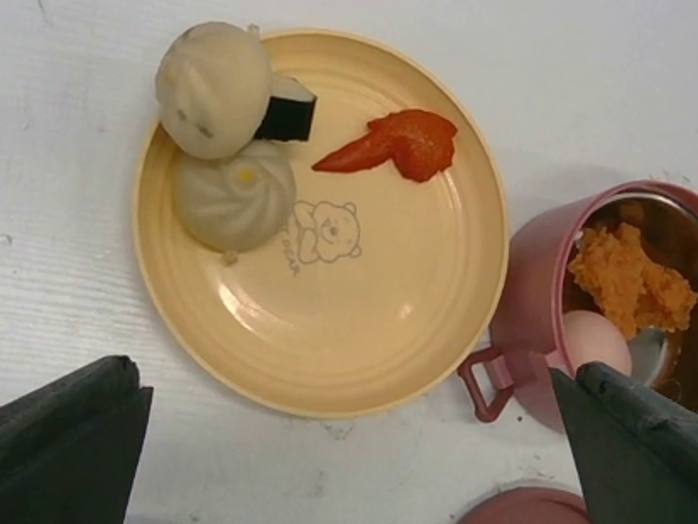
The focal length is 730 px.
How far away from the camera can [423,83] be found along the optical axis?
40.5 centimetres

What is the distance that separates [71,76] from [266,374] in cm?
17.4

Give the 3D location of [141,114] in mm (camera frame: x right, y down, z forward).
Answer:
(-104, -74, 376)

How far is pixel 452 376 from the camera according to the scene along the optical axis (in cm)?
41.1

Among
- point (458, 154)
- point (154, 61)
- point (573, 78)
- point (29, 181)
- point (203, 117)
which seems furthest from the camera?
point (573, 78)

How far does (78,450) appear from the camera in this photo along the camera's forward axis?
0.117 metres

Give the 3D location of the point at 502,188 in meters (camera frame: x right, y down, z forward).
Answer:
(0.086, -0.041, 0.408)

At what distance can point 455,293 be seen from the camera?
0.407 metres

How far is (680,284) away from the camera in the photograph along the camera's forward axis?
422mm

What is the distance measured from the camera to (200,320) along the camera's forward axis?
361 mm

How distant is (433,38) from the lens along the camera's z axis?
439 millimetres

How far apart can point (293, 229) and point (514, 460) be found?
7.26 inches

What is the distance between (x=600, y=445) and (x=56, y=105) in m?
0.320

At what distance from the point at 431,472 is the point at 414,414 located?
3.3 cm

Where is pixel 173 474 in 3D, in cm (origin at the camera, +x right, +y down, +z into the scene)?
(-8.5, 10.3, 35.4)

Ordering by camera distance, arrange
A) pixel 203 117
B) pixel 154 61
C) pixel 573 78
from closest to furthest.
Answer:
pixel 203 117 → pixel 154 61 → pixel 573 78

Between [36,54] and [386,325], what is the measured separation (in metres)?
0.221

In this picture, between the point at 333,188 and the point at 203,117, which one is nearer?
the point at 203,117

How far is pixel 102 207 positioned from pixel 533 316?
22.5 centimetres

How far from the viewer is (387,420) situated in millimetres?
395

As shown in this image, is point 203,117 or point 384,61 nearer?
point 203,117

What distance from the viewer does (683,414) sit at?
4.17 inches

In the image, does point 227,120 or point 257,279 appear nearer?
point 227,120
